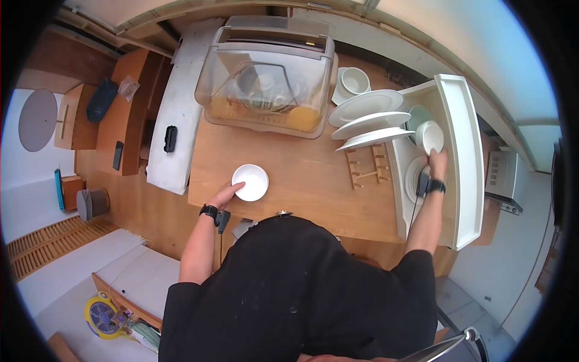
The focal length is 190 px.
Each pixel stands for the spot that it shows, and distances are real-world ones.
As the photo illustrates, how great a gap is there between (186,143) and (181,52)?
466 millimetres

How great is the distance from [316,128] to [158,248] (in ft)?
6.58

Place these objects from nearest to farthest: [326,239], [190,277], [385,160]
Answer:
1. [190,277]
2. [326,239]
3. [385,160]

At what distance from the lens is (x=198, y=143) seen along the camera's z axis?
25.18 inches

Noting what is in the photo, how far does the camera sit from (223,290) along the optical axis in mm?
260

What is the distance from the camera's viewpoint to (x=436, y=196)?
37.5cm

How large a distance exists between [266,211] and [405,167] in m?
0.56

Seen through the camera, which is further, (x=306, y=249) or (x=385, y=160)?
(x=385, y=160)

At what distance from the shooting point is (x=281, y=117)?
1.891 ft

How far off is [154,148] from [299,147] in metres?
0.64

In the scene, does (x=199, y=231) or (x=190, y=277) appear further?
(x=199, y=231)

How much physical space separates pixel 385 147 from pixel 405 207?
0.25m

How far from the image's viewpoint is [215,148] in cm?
62.9

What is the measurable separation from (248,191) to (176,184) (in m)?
0.35

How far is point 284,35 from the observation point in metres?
0.34

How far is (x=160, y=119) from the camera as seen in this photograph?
0.66 metres

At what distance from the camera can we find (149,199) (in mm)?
1513

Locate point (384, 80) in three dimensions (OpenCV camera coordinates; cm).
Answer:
(40.4, -41.2, 58.1)

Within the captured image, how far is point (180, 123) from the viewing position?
65.3 centimetres

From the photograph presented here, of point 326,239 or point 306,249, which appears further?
point 326,239

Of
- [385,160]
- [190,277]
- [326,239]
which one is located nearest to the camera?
[190,277]

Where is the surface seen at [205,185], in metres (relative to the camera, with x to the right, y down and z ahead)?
(-0.293, 0.007, 0.655)

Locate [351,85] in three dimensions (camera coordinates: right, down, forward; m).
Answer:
(0.235, -0.337, 0.545)
